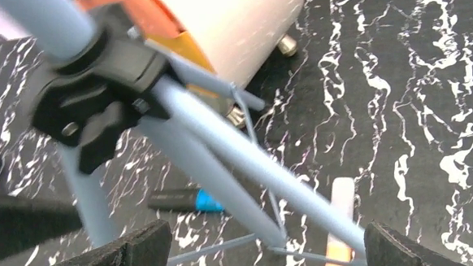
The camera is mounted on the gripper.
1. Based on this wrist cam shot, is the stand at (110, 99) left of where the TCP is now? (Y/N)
Y
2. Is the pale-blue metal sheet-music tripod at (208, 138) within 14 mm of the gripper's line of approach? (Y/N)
N
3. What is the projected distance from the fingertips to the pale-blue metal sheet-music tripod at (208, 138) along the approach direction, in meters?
The remaining forward travel before the fingers are even with the pale-blue metal sheet-music tripod at (208, 138) is 0.030 m.
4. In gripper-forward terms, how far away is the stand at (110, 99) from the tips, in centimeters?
The gripper's remaining advance to be level with the stand at (110, 99) is 1.9 cm.
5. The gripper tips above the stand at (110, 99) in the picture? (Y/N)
N.
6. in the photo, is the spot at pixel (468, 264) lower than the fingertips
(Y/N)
Y.
